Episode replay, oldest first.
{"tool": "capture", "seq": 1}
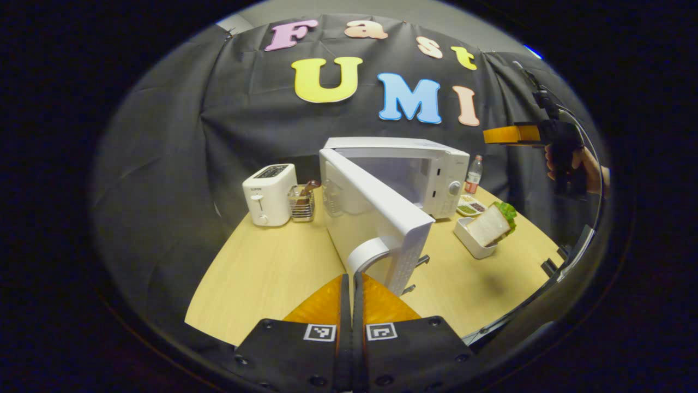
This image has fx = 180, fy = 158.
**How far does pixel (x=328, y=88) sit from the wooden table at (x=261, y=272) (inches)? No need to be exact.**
34

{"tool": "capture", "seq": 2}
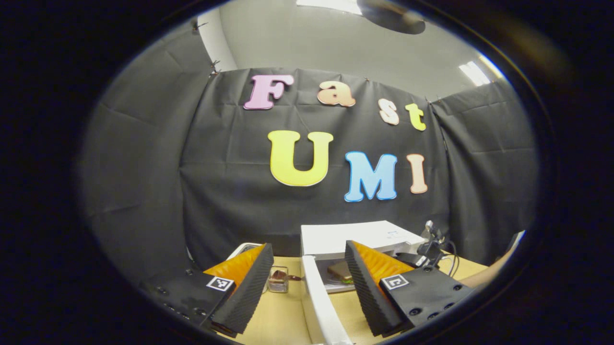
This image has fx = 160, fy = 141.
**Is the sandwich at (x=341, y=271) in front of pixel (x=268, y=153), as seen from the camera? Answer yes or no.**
yes

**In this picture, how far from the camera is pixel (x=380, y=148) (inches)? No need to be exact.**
34

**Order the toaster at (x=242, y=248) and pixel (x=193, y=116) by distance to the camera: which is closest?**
toaster at (x=242, y=248)

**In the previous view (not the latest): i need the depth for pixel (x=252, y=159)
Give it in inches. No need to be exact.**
29

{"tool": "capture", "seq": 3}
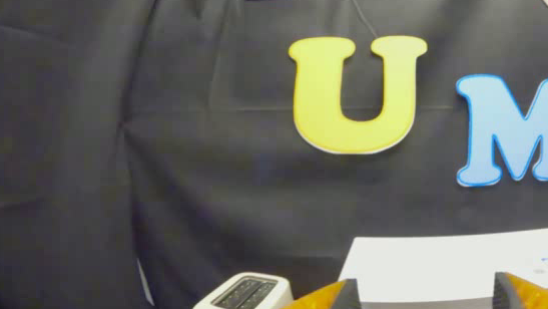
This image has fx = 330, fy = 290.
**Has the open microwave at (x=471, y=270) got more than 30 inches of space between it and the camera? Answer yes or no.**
no

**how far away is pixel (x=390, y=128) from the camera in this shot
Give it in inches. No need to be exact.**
28

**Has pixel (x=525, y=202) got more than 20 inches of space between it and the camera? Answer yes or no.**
yes

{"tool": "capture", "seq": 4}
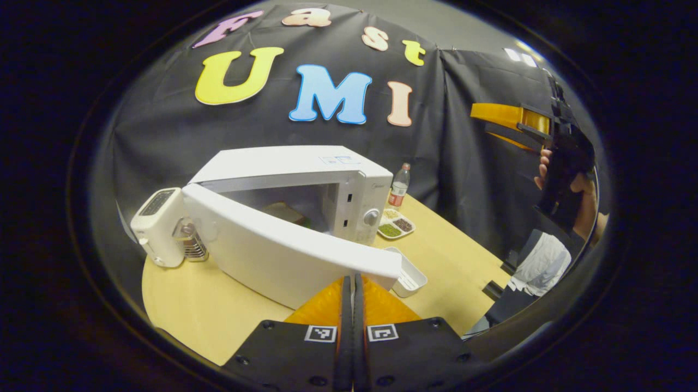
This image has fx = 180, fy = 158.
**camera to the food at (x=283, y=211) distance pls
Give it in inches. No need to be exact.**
19

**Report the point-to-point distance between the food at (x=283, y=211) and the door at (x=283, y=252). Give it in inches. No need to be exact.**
14

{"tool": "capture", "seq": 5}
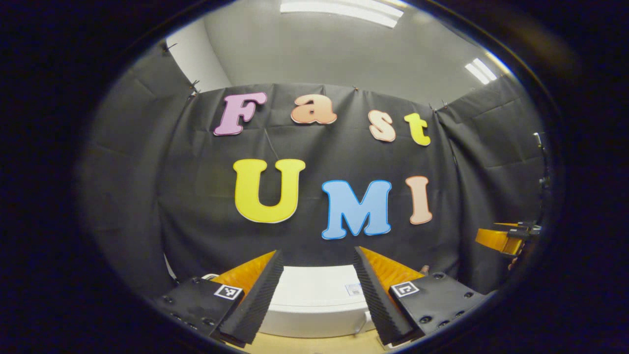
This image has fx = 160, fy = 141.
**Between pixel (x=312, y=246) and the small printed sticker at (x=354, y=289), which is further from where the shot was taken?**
pixel (x=312, y=246)

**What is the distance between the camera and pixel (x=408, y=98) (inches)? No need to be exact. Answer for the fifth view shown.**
68

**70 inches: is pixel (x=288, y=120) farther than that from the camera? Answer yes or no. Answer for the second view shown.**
no

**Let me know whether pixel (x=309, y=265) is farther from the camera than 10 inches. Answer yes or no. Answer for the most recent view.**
yes

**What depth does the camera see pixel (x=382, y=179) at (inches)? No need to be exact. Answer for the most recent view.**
30

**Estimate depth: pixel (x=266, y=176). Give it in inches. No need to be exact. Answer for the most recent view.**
28

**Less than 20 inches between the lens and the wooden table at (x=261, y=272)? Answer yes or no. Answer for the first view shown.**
yes

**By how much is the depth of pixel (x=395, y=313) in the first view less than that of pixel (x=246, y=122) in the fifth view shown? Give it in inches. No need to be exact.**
27

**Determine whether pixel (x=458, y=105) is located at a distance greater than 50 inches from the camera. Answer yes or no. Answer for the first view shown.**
no

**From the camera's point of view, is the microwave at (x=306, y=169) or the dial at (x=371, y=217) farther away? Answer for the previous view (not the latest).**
dial

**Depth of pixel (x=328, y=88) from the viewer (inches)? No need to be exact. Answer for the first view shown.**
26

